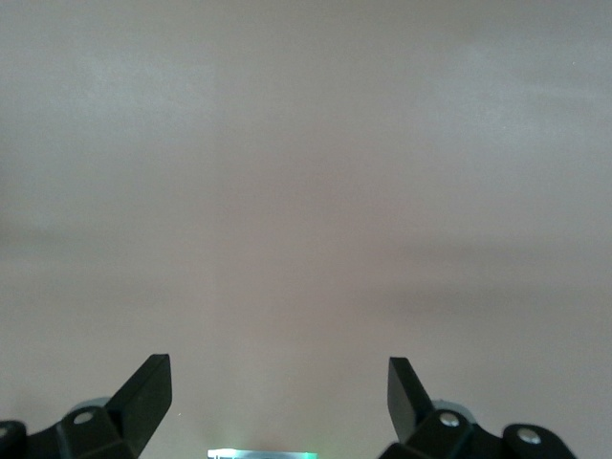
> I need to know: is the spot at pixel (314, 163) over 50 inches from the camera?
No
> As seen in the photo, which lies farther from the camera: the spot at pixel (60, 326) or the spot at pixel (514, 27)?
The spot at pixel (60, 326)
> What is the depth value of the spot at pixel (45, 260)?
23.0 inches
> Judge whether the spot at pixel (186, 137) lies more than 50 inches away from the camera.
No
> How far into the scene is the spot at pixel (17, 36), counting from the camera?
20.4 inches
